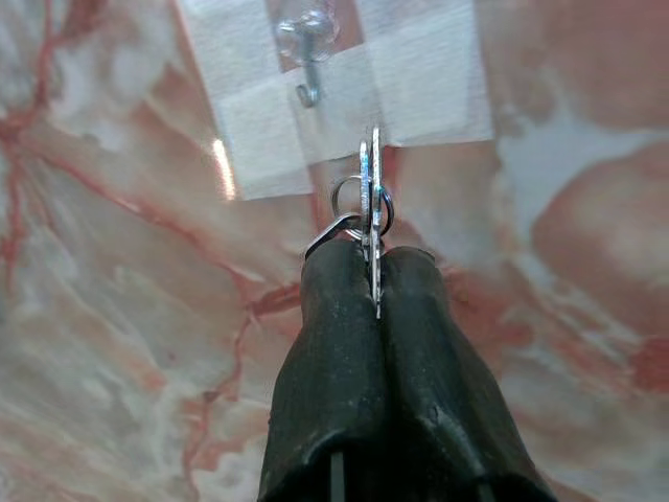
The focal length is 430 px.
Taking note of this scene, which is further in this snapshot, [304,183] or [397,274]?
[304,183]

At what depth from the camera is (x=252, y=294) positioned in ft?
0.664

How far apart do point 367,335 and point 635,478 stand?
7.25 inches

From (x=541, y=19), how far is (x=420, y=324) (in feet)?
0.339

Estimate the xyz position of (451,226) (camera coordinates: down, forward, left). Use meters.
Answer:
(-0.009, 0.154, -0.042)

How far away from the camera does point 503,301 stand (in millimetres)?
161

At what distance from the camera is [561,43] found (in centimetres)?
11.9

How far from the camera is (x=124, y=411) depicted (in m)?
0.291

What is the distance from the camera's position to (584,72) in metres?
0.120

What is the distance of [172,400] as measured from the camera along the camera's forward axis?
0.265 metres

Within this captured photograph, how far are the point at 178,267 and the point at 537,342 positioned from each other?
167 mm

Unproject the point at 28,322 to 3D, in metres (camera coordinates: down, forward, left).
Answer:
(0.048, 0.281, 0.206)

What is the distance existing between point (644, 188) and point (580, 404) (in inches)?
3.59

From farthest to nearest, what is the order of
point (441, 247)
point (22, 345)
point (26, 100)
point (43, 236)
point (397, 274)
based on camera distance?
point (22, 345)
point (43, 236)
point (26, 100)
point (441, 247)
point (397, 274)

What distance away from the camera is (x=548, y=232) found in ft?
0.471

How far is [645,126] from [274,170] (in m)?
0.124

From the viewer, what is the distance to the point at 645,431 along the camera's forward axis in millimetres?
165

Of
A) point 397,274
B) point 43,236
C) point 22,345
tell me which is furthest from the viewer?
point 22,345

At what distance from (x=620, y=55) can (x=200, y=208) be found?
162 millimetres

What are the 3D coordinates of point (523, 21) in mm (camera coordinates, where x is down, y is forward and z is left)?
(-66, 120, -54)

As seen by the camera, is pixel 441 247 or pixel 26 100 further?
pixel 26 100

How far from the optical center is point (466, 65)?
12.9 centimetres

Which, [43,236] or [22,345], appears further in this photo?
[22,345]
